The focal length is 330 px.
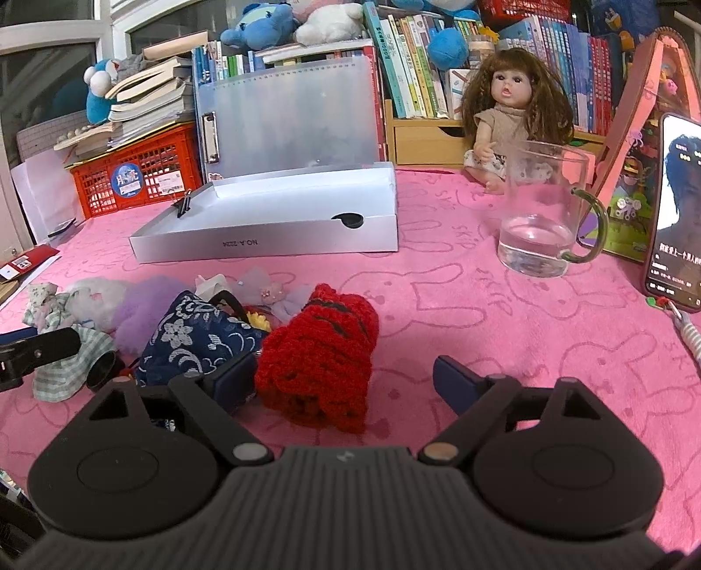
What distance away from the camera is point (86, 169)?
565 mm

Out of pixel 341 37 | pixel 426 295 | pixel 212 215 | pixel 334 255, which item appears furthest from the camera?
pixel 341 37

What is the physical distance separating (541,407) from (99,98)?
34.44 inches

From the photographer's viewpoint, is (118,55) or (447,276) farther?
(118,55)

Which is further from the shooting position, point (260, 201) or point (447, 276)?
point (260, 201)

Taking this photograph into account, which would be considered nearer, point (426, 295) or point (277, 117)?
point (426, 295)

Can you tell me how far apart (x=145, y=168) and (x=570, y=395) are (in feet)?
2.439

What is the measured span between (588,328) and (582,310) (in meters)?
0.022

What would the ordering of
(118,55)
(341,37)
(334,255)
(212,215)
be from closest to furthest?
(334,255) < (212,215) < (341,37) < (118,55)

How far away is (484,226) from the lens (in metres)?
0.328

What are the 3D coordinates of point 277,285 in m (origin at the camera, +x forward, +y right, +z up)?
(0.256, -0.056, -0.005)

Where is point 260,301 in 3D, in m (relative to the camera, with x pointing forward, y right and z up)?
(0.225, -0.061, -0.015)

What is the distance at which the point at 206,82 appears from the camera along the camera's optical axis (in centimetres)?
49.2

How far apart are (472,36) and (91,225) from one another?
866 mm

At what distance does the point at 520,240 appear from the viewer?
24.7 cm

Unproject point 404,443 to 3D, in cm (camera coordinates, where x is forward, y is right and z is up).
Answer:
(13.8, 2.7, -7.7)

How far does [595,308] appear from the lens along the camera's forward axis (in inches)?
7.72

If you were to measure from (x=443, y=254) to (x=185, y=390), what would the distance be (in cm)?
24.7

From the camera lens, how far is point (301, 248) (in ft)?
0.974

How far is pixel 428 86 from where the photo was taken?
1.759ft

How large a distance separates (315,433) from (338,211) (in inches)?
11.36

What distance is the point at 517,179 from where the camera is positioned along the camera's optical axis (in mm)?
231

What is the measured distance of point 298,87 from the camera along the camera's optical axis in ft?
1.634
